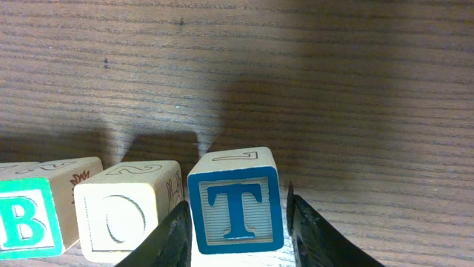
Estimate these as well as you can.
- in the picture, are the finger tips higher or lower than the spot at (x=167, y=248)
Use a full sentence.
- In the picture, the finger tips appear higher than the spot at (x=167, y=248).
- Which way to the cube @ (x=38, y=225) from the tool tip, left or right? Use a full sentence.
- Aligning the TCP with the cube @ (x=38, y=225) requires a shift to the left.
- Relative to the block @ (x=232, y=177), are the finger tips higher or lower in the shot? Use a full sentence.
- The finger tips are lower in the shot.
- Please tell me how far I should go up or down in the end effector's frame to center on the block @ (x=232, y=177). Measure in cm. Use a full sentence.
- Relative to where the jaws point in the wrist view, the block @ (x=232, y=177) is 2.5 centimetres up.
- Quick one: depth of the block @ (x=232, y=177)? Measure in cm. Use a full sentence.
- The camera's distance to the block @ (x=232, y=177) comes out to 7.9 centimetres.
